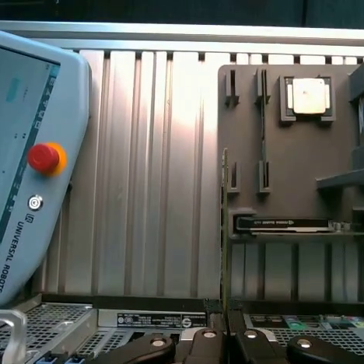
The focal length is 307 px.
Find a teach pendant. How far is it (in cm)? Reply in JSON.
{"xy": [8, 155], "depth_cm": 34.1}
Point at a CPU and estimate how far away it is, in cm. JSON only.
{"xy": [308, 96], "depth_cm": 35.6}
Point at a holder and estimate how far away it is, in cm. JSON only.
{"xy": [303, 155], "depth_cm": 36.5}
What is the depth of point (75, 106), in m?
0.336
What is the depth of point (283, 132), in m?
0.367
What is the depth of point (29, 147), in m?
0.339
